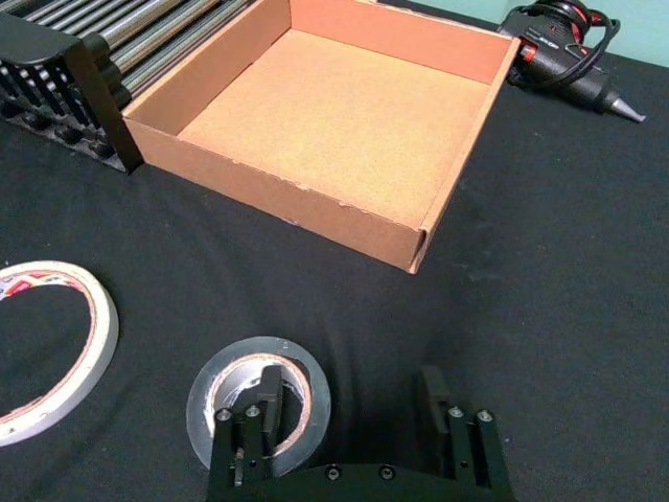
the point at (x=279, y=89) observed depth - 0.325 metres
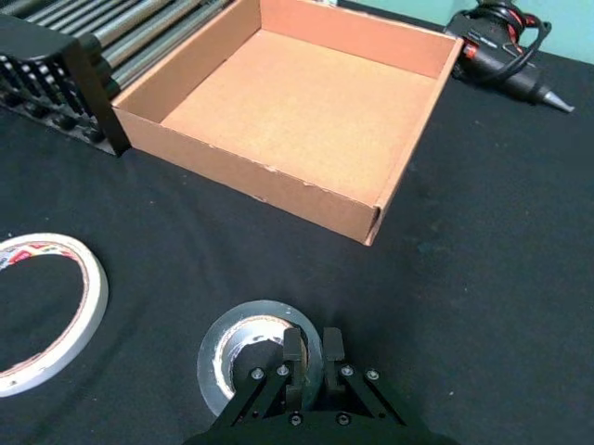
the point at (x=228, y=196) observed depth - 0.255 metres
